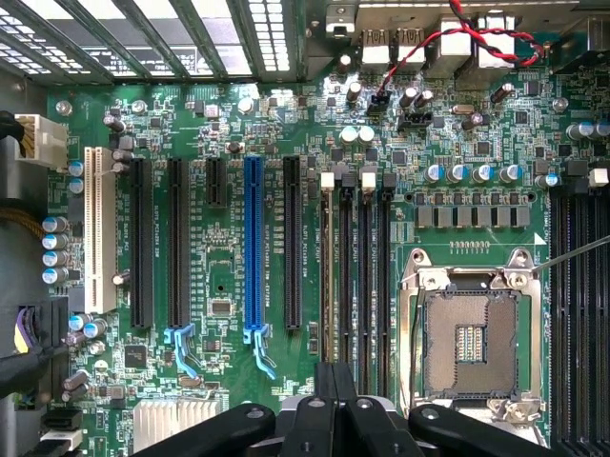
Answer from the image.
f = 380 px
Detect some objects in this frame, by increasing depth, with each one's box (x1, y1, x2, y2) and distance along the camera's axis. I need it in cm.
- white PCI slot: [84, 148, 116, 314]; 19.3 cm
- cylindrical capacitor: [490, 83, 515, 104]; 19.4 cm
- cylindrical capacitor: [461, 112, 483, 130]; 19.4 cm
- cylindrical capacitor: [399, 87, 418, 109]; 19.4 cm
- cylindrical capacitor: [346, 82, 362, 103]; 19.5 cm
- cylindrical capacitor: [535, 173, 559, 189]; 19.7 cm
- cylindrical capacitor: [566, 122, 594, 141]; 19.7 cm
- cylindrical capacitor: [103, 115, 126, 133]; 19.7 cm
- cylindrical capacitor: [498, 165, 520, 183]; 19.8 cm
- cylindrical capacitor: [473, 165, 493, 184]; 19.8 cm
- cylindrical capacitor: [446, 165, 467, 184]; 19.8 cm
- cylindrical capacitor: [42, 251, 69, 268]; 19.8 cm
- cylindrical capacitor: [42, 268, 69, 285]; 19.8 cm
- cylindrical capacitor: [413, 89, 434, 109]; 19.9 cm
- black PCIe slot: [283, 156, 302, 330]; 19.9 cm
- cylindrical capacitor: [42, 216, 69, 233]; 19.9 cm
- cylindrical capacitor: [69, 313, 93, 331]; 19.9 cm
- cylindrical capacitor: [83, 318, 108, 339]; 20.0 cm
- black PCIe slot: [130, 158, 154, 328]; 20.0 cm
- black PCIe slot: [168, 158, 191, 328]; 20.1 cm

